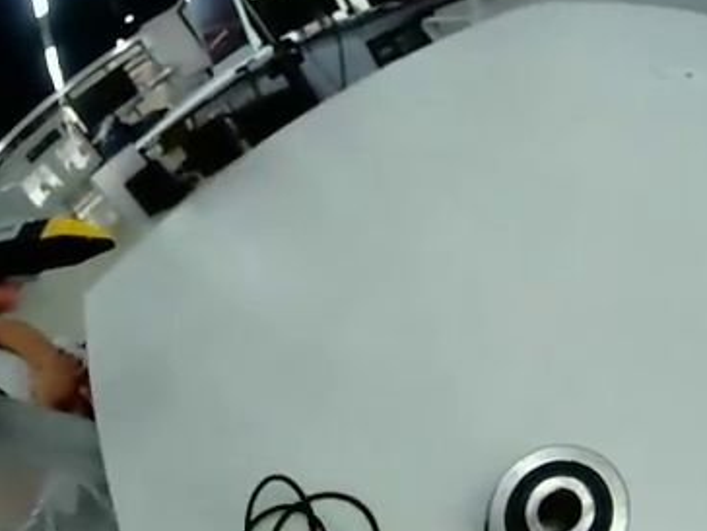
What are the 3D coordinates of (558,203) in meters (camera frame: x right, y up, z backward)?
(0.116, 0.039, -0.212)

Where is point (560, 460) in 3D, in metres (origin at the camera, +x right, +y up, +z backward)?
(0.060, -0.052, -0.096)

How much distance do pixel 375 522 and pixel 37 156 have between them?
17.997 ft

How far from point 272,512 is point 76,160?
5280mm

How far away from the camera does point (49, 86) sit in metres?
3.576

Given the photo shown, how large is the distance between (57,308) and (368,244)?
3.905 m

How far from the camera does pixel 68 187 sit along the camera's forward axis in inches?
160.07

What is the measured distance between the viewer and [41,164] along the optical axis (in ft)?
12.615

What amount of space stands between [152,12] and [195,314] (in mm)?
5248

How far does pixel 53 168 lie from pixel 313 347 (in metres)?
5.314

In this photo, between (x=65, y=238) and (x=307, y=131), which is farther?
(x=307, y=131)

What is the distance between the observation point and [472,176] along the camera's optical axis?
0.267 meters

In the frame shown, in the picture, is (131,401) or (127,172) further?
(127,172)

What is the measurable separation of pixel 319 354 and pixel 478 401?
0.275 feet

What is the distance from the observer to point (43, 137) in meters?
3.772

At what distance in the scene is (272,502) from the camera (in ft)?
0.463

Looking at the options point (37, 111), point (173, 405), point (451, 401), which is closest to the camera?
point (451, 401)

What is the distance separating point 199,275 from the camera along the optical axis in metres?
0.326

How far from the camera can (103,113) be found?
3060 millimetres

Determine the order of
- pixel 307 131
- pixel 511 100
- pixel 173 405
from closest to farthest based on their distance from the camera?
pixel 173 405, pixel 511 100, pixel 307 131

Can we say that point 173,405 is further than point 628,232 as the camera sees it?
Yes

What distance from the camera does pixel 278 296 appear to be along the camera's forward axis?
9.81 inches

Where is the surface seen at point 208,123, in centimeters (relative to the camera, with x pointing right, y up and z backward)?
(-124.6, 131.7, -337.5)
